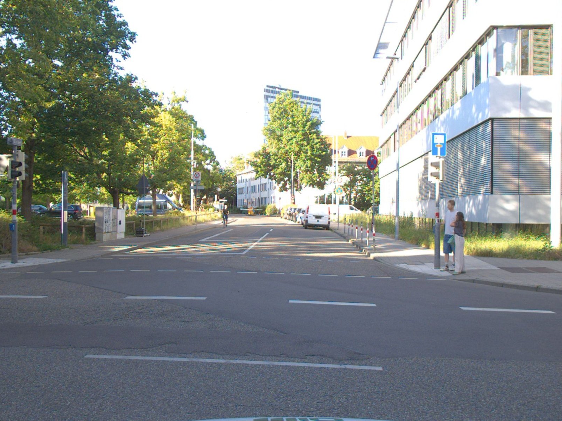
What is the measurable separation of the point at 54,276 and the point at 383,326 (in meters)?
9.08

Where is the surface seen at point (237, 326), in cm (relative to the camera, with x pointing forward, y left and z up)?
(761, 59, -149)

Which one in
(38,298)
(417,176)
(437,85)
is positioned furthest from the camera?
(417,176)

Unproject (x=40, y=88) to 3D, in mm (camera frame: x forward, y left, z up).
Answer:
(20568, 8821, 4250)

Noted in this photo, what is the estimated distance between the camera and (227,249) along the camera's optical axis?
2136 cm

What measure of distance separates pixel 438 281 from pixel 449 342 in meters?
6.37

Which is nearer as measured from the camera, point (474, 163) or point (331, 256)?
point (331, 256)

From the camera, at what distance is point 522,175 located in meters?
24.3

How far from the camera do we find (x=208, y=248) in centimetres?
2241

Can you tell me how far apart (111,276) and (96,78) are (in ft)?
39.1

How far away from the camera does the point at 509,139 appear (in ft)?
79.9

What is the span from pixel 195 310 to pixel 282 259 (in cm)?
922

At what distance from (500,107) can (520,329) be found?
18.5m

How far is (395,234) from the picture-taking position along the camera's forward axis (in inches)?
1186

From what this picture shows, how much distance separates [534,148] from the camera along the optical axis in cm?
2426

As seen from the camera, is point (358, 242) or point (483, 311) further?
point (358, 242)

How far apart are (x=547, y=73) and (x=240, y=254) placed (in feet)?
50.7

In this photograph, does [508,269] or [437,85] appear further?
[437,85]

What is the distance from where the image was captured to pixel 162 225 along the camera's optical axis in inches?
1452

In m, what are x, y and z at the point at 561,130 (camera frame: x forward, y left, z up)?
(24.20, -11.83, 3.21)

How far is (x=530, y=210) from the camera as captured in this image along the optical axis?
2414 centimetres

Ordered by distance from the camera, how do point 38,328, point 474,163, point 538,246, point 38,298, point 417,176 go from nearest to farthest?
point 38,328, point 38,298, point 538,246, point 474,163, point 417,176

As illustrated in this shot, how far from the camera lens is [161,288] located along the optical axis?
11.1m
